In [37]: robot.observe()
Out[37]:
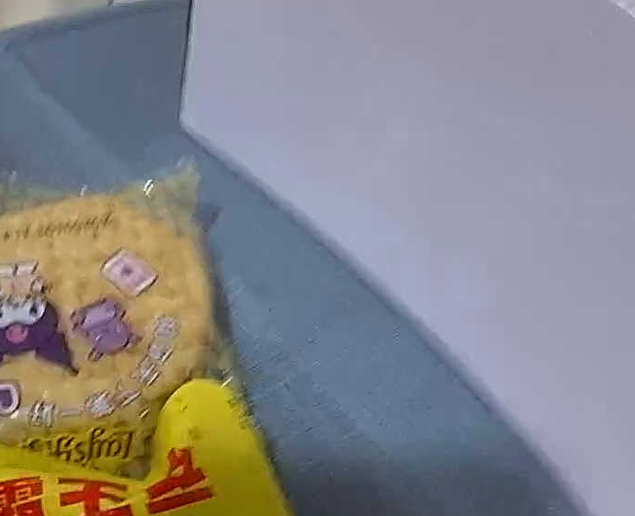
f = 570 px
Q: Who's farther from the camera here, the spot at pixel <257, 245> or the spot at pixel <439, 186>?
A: the spot at pixel <257, 245>
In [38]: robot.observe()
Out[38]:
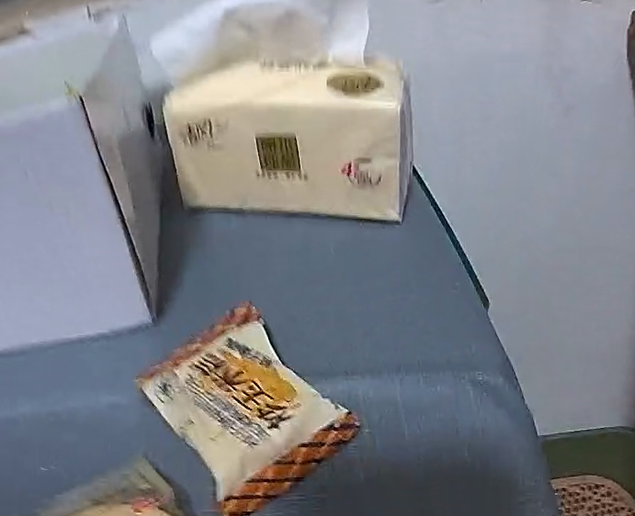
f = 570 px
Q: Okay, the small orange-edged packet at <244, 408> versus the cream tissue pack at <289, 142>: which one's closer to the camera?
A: the small orange-edged packet
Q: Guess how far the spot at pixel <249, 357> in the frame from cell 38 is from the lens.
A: approximately 0.215 m
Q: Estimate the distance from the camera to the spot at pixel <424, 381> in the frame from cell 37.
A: approximately 0.165 m
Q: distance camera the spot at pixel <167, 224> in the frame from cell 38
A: approximately 0.339 m
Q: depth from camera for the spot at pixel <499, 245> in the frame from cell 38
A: approximately 0.569 m
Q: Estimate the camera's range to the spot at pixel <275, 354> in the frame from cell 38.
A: approximately 0.223 m
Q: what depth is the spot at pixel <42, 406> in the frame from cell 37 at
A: approximately 0.107 m
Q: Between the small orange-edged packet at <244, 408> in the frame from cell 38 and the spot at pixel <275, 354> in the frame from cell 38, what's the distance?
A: approximately 0.032 m
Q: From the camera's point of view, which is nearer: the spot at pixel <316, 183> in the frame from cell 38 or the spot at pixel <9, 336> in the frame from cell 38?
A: the spot at pixel <9, 336> in the frame from cell 38
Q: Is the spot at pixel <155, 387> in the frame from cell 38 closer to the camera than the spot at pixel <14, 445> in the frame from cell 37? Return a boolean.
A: false
